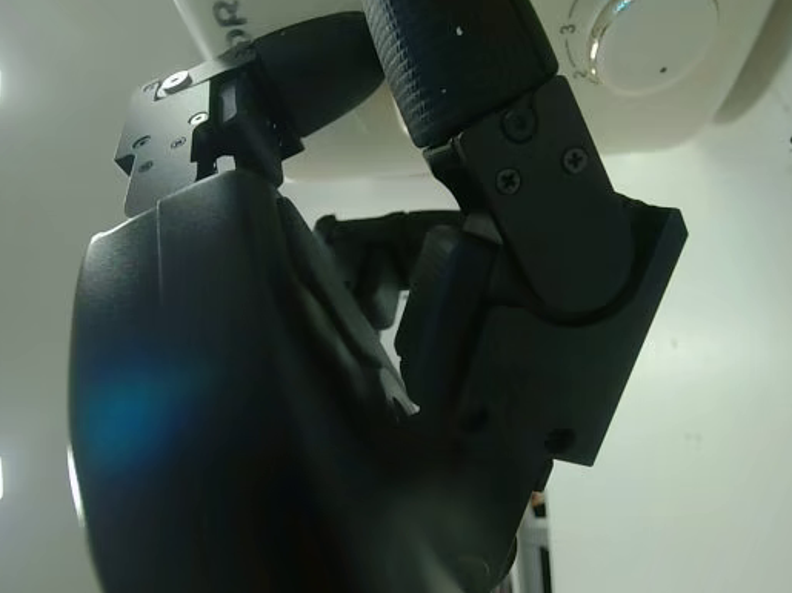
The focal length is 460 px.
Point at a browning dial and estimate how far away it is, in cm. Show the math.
Position in the image: (652, 34)
Edge pixels: (604, 9), (701, 58)
Span in pixels = sqrt((701 - 604)^2 + (58 - 9)^2) = 109 px
Actual span: about 2.9 cm
Depth = focal length * actual span / span in pixels = 460 * 2.9 / 109 = 12.2 cm
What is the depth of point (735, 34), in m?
0.124
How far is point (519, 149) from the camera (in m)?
0.069
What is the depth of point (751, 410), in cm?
16.1
